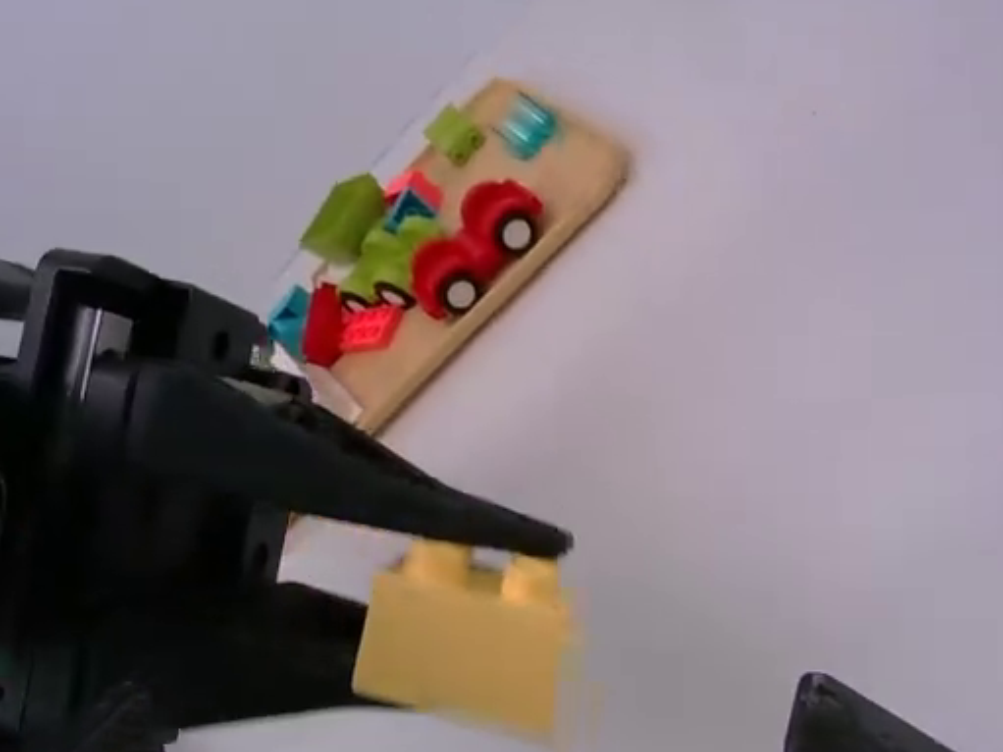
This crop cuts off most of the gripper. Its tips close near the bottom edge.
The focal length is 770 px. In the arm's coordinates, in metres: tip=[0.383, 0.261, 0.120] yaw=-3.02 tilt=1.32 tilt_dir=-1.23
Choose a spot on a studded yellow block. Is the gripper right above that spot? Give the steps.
Studded yellow block: pixel (466, 641)
Spot straight below the gripper: below the picture
Offset right in the picture ≈ -0.012 m
Offset up in the picture ≈ 0.021 m
Picture right, in the arm's axes = (cos(yaw), sin(yaw)) = (cos(-3.02), sin(-3.02)) = (-0.993, -0.121)
Picture up, in the arm's axes = (-sin(yaw), cos(yaw)) = (0.121, -0.993)
Move = offset right × picture right + offset up × picture up = -0.012 × (-0.993, -0.121) + 0.021 × (0.121, -0.993) = (0.014, -0.019) m
New position = tip + move = (0.383, 0.261) + (0.014, -0.019) = (0.397, 0.242) m
Distance to move = √(0.014² + (-0.019)²) = 0.024 m
Lined up (within 0.02 m)? 0.024 ≥ 0.02, so no
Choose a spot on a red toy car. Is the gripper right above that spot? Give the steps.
Red toy car: pixel (456, 268)
Spot straight below the gripper: below the picture
Offset right in the picture ≈ -0.111 m
Offset up in the picture ≈ 0.352 m
Picture right, in the arm's axes = (cos(yaw), sin(yaw)) = (cos(-3.02), sin(-3.02)) = (-0.993, -0.121)
Picture up, in the arm's axes = (-sin(yaw), cos(yaw)) = (0.121, -0.993)
Move = offset right × picture right + offset up × picture up = -0.111 × (-0.993, -0.121) + 0.352 × (0.121, -0.993) = (0.153, -0.336) m
New position = tip + move = (0.383, 0.261) + (0.153, -0.336) = (0.536, -0.075) m
Distance to move = √(0.153² + (-0.336)²) = 0.369 m
Lined up (within 0.02 m)? 0.369 ≥ 0.02, so no
